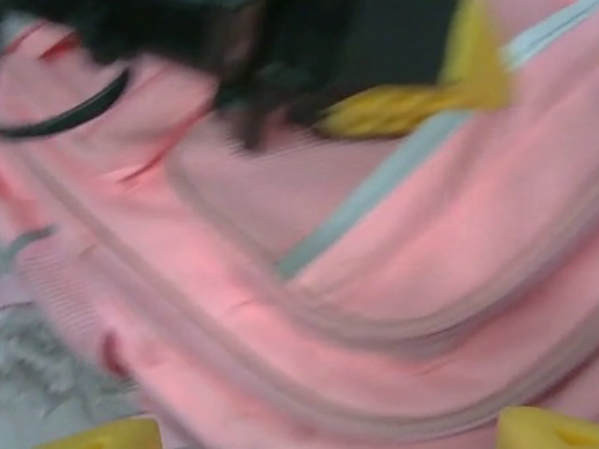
Find the depth of the spot at <469, 257>. Give it in inches. Format: JSON
Answer: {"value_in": 8.3}
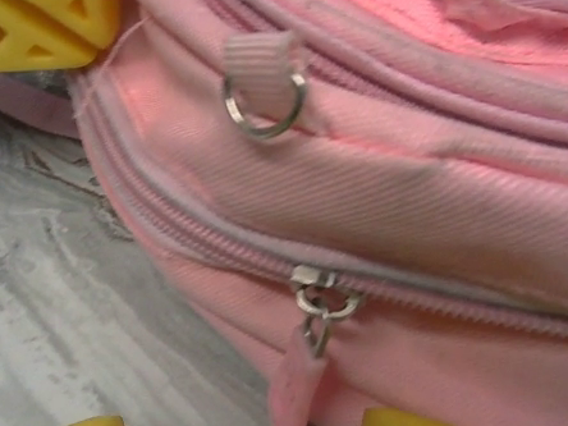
Find the depth of the spot at <100, 230>. Give it in inches. Format: JSON
Answer: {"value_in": 6.0}
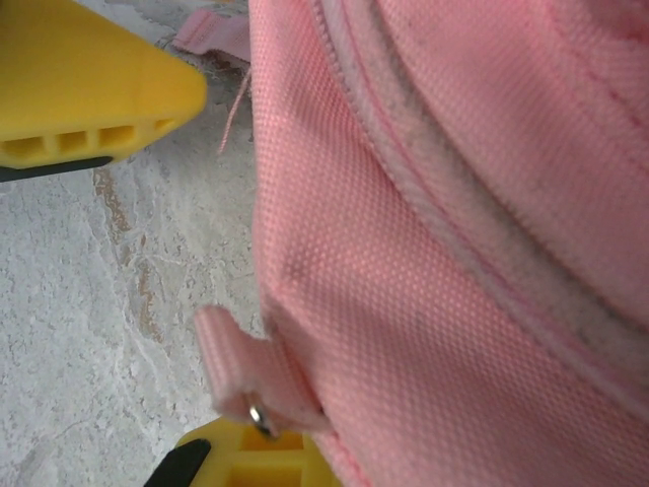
Find the depth of the spot at <123, 354>. Give it in inches. Format: JSON
Answer: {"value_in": 5.9}
